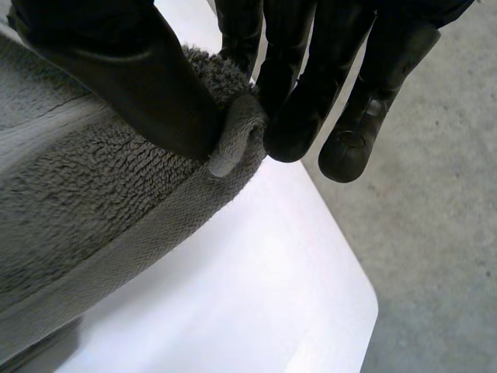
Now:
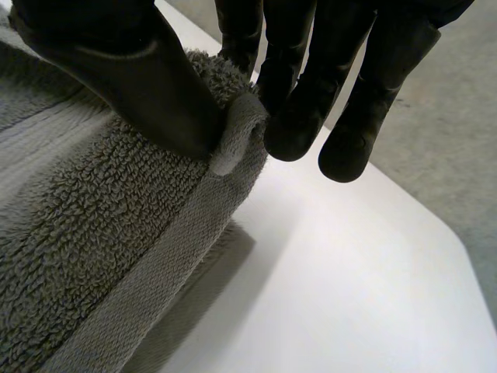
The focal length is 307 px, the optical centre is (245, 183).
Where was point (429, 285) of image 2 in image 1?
[323, 331]
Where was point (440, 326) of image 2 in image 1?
[313, 360]
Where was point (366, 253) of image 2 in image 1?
[286, 297]
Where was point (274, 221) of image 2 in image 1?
[230, 258]
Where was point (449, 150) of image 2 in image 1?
[395, 238]
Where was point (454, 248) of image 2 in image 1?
[367, 311]
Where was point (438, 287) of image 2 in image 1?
[330, 335]
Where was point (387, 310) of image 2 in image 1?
[279, 337]
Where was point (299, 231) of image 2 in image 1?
[244, 269]
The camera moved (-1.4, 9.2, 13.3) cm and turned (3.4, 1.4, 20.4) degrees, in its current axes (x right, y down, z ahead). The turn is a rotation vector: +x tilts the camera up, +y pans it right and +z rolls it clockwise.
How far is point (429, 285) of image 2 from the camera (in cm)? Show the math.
Same point in image 1: (323, 331)
Lens distortion: small
Corrected for the turn = (323, 331) rotated by (-3.4, -1.4, -20.4) degrees = (368, 316)
Shift in x = 368 - 429 = -61 px
Pixels from centre = 368 - 245 = 123 px
Depth = (focal length * move right - pixels from centre * move ahead) / shift = (307 * (-1.4) - 123 * 13.3) / (-61) = (-429.8 - 1635.9) / (-61) = -2065.7 / (-61) = 33.9 cm
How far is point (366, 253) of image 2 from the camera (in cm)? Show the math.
Same point in image 1: (286, 297)
Lens distortion: small
Corrected for the turn = (286, 297) rotated by (-3.4, -1.4, -20.4) degrees = (320, 297)
Shift in x = 320 - 366 = -46 px
Pixels from centre = 320 - 245 = 75 px
Depth = (focal length * move right - pixels from centre * move ahead) / shift = (307 * (-1.4) - 75 * 13.3) / (-46) = (-429.8 - 997.5) / (-46) = -1427.3 / (-46) = 31.0 cm
